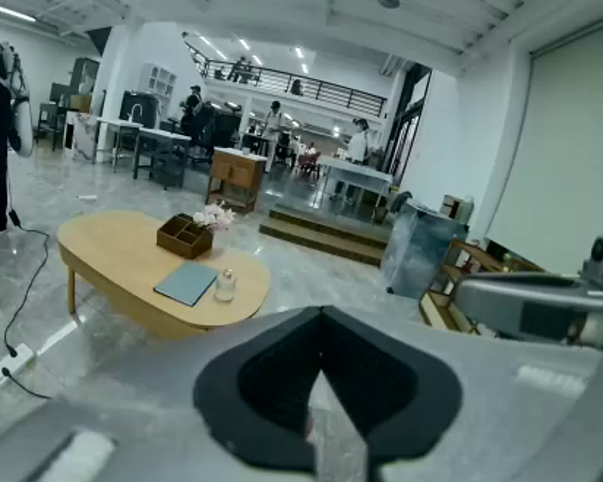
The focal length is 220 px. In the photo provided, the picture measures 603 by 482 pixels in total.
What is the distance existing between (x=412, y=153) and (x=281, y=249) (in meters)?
2.89

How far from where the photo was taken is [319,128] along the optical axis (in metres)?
4.59

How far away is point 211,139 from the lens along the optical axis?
3.26m

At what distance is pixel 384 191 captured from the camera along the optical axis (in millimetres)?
3283

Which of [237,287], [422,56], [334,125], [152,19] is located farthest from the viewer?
[334,125]

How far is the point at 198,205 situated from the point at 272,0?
9.075ft

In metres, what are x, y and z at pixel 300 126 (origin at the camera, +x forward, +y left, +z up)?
(4.654, 0.035, 2.632)

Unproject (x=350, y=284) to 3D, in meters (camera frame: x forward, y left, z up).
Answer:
(1.899, -0.416, -0.385)

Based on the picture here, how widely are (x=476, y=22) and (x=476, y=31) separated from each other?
14.2 centimetres

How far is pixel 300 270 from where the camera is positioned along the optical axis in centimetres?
192.6

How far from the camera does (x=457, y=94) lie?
1952 millimetres

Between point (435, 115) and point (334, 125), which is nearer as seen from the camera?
point (435, 115)

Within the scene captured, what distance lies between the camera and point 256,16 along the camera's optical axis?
77.26 inches

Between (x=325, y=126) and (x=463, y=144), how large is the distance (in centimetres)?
338.2

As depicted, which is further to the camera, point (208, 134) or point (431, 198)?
point (208, 134)

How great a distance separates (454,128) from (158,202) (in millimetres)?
3571

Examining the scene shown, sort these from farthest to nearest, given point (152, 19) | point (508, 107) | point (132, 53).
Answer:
1. point (132, 53)
2. point (152, 19)
3. point (508, 107)

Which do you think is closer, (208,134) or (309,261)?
(309,261)

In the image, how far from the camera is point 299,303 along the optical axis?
152.9cm

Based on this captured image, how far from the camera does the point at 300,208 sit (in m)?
2.87

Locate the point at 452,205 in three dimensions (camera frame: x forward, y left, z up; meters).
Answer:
(1.735, -1.368, 0.269)

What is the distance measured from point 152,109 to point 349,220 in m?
3.85

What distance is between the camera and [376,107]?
4208 millimetres
